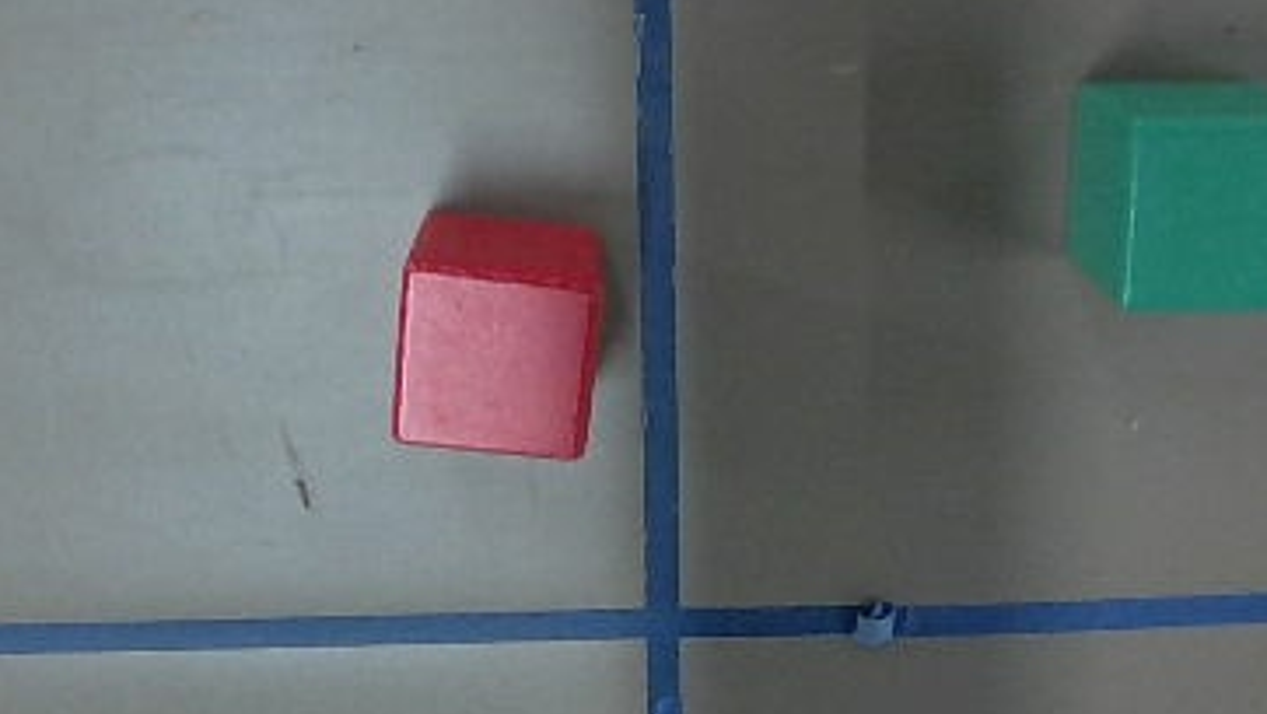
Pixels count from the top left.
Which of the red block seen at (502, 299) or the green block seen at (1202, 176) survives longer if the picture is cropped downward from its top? the red block
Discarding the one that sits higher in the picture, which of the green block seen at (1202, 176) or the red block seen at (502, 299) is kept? the red block
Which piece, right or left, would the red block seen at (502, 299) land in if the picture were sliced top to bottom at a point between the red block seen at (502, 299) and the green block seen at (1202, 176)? left
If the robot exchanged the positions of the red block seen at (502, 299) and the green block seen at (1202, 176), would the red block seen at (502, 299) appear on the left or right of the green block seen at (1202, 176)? right
